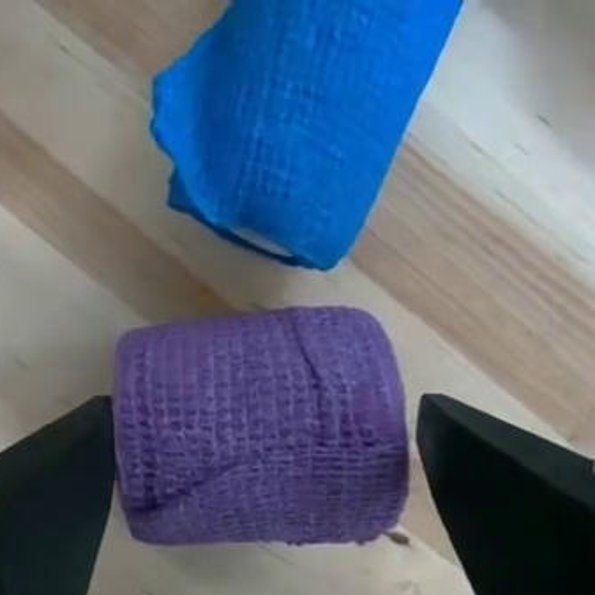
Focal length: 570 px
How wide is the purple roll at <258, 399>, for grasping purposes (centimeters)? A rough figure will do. 5
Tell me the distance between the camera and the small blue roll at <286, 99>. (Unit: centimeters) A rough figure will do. 10
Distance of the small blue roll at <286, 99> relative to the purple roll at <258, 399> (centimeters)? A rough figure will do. 5
